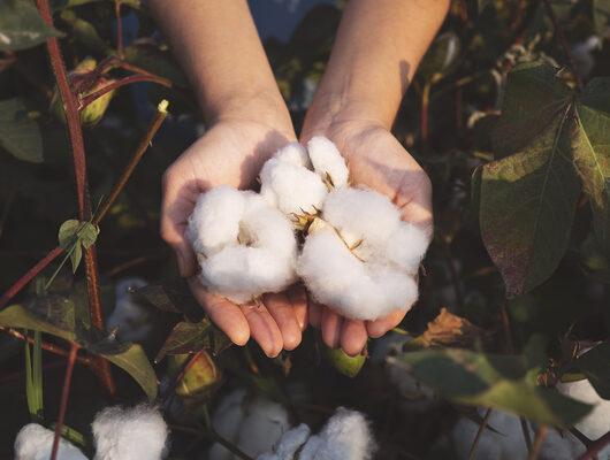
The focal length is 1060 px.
> What is the longest dimension of the green leaf at <531, 179> (centimeters)? No need to be exact.
approximately 15 cm
